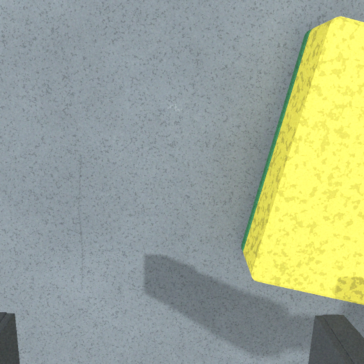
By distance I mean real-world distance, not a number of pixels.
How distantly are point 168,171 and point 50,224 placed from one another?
0.211 feet

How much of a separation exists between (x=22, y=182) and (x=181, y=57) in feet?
0.313

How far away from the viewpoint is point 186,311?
0.193 metres

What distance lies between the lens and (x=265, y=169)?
0.170 m

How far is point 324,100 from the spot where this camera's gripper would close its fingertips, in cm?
10.1

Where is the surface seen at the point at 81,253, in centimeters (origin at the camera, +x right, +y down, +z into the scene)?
(-5.0, 3.6, 18.5)

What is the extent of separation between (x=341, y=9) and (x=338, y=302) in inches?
5.61

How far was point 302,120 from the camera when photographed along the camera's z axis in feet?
0.453

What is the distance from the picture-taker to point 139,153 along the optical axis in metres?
0.172

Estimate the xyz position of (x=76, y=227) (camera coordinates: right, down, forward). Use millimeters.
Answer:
(-52, 23, 182)

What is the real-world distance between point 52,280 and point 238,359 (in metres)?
0.109

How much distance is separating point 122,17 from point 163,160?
2.56 inches

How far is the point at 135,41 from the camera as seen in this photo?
16.0 cm

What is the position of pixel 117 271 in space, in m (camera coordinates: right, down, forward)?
(-0.033, 0.046, 0.187)

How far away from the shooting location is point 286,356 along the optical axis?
0.200 meters

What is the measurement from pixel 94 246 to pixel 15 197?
45 millimetres

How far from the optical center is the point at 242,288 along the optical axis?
19.0 centimetres

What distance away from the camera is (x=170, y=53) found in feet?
0.530

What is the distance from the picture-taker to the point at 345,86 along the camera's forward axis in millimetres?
134
